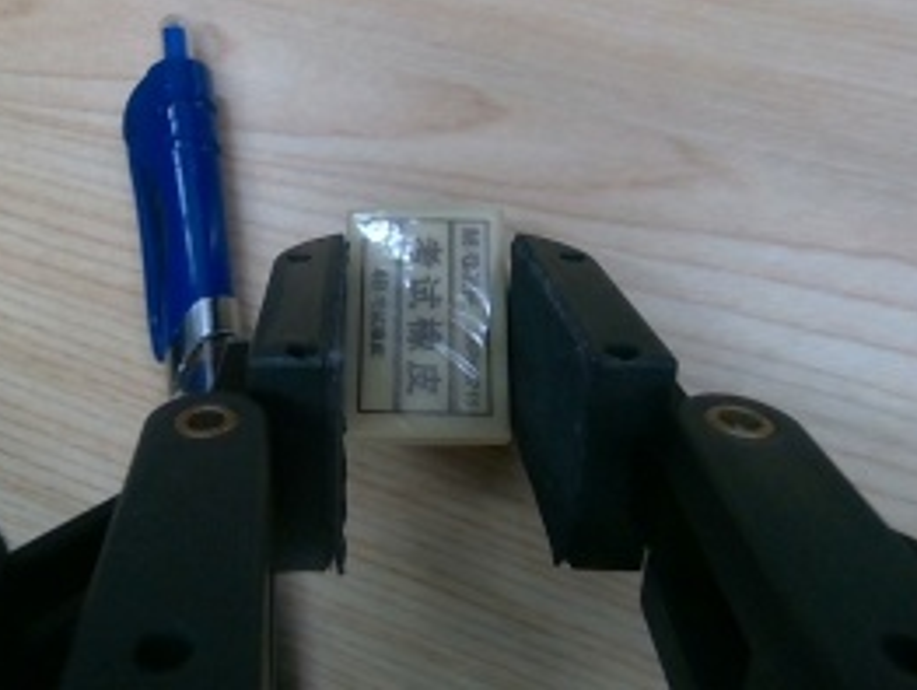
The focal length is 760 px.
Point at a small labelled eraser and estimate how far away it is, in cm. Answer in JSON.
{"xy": [428, 278], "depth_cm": 9.6}
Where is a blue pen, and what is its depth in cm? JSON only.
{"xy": [169, 103], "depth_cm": 12.5}
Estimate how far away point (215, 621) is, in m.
0.051
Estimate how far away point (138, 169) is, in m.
0.126
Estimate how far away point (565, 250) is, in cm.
9.3
